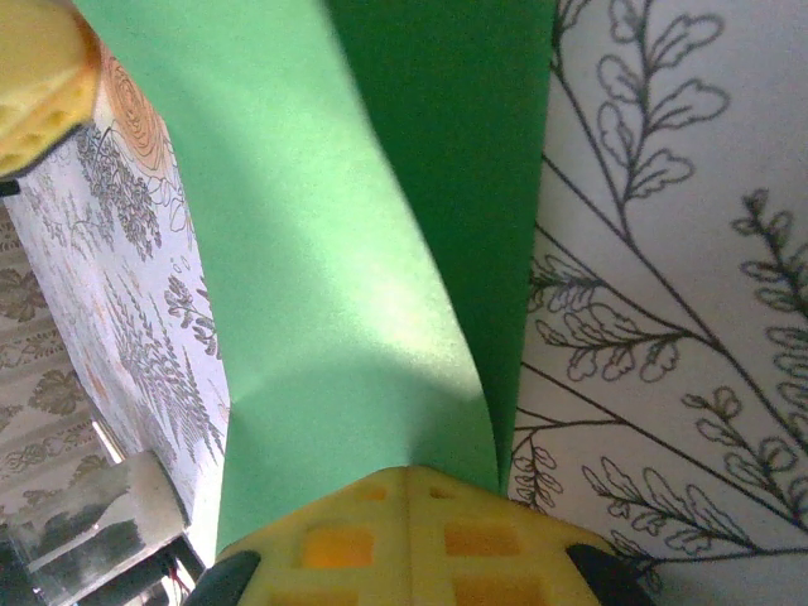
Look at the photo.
Operator: Need the vertical delta between the gripper's pointing axis and the green sheet at (351, 373) in end-effector coordinates.
Robot: 0.8 inches up.
Operator: For the next grasp on the green sheet at (351, 373), shift left or shift right?
Robot: Left.
Operator: Along the gripper's pointing direction, how far is the fingertip plane from the green sheet at (351, 373)?
Robot: 0.4 inches.
